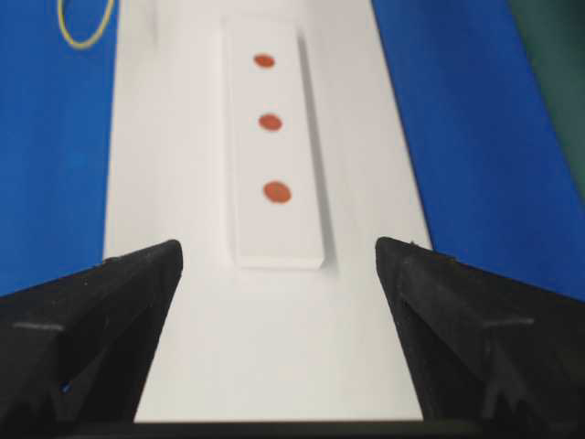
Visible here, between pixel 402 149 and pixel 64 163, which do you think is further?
pixel 402 149

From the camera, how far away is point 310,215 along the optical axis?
39.5cm

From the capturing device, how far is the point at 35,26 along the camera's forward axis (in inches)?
18.20

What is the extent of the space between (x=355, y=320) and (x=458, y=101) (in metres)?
0.236

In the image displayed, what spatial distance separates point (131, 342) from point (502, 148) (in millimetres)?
431

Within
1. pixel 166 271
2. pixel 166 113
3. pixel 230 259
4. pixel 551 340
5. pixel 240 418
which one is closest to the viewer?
pixel 551 340

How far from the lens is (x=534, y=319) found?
9.0cm

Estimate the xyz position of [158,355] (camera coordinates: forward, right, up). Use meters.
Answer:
(0.344, -0.075, -0.074)

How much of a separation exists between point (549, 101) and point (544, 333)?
1.642 ft

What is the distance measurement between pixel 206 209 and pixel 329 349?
125mm

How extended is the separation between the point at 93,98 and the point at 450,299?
39.1 cm

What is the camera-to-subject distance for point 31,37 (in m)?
0.456

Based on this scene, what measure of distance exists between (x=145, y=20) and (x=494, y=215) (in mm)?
320

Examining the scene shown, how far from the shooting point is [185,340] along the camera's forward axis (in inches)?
13.84

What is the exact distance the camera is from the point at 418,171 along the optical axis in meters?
0.463

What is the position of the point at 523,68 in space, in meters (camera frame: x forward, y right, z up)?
(0.549, 0.217, 0.148)

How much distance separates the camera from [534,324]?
0.089 m

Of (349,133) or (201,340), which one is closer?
(201,340)

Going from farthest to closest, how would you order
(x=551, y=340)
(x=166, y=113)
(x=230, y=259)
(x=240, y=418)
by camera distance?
(x=166, y=113) > (x=230, y=259) > (x=240, y=418) > (x=551, y=340)

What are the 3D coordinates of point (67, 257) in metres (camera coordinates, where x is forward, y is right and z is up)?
(0.371, -0.138, -0.018)

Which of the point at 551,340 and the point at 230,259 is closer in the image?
the point at 551,340

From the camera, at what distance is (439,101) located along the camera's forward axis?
1.663ft

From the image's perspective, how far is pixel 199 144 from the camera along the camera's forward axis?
1.417ft
